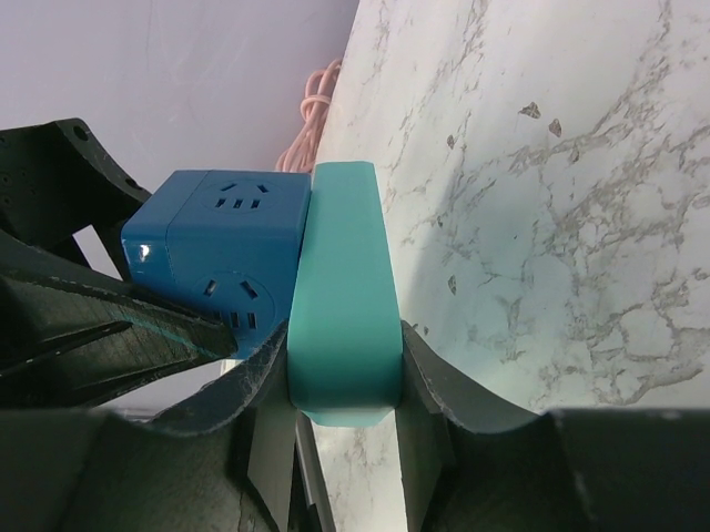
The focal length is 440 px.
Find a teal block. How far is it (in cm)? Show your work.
Position in the image: (344, 324)
Edges: (294, 294), (395, 294)
Apparent size = 395 − 294 = 101 px
Actual size ≈ 2.9 cm
Distance = focal length × actual size / apparent size = 440 × 2.9 / 101 = 12.6 cm
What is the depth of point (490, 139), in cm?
21.8
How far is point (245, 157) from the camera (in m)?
0.567
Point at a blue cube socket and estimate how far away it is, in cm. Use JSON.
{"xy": [215, 238], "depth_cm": 14.2}
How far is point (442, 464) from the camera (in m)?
0.072
